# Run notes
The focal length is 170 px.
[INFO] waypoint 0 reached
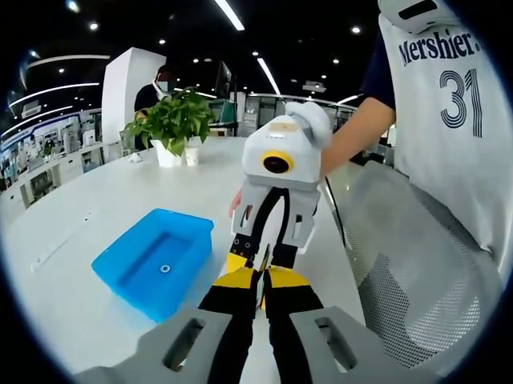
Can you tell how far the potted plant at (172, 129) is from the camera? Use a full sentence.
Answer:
From the viewpoint of this photo, the potted plant at (172, 129) is 544 millimeters away.
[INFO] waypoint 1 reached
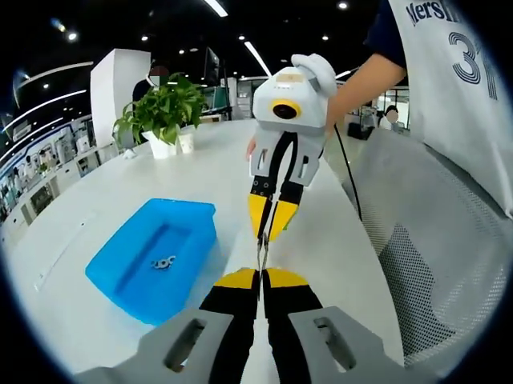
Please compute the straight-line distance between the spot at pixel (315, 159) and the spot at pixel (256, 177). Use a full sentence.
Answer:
The real-world distance between the spot at pixel (315, 159) and the spot at pixel (256, 177) is approximately 69 millimeters.
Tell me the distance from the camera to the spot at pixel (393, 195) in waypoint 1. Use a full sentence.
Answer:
The estimated depth of the spot at pixel (393, 195) in waypoint 1 from the camera is 226 millimeters.
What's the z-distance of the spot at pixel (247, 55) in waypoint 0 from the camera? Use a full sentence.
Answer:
The spot at pixel (247, 55) in waypoint 0 sits 2958 millimeters from the camera.
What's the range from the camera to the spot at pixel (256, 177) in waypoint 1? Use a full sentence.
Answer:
The estimated depth of the spot at pixel (256, 177) in waypoint 1 from the camera is 188 millimeters.
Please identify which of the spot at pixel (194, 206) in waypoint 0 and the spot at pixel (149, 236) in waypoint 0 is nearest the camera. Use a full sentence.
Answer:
Between the spot at pixel (194, 206) in waypoint 0 and the spot at pixel (149, 236) in waypoint 0, the one that comes first in depth is the spot at pixel (149, 236) in waypoint 0.
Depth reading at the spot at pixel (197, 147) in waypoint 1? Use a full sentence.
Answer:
Looking through the camera, the spot at pixel (197, 147) in waypoint 1 is about 708 millimeters away.
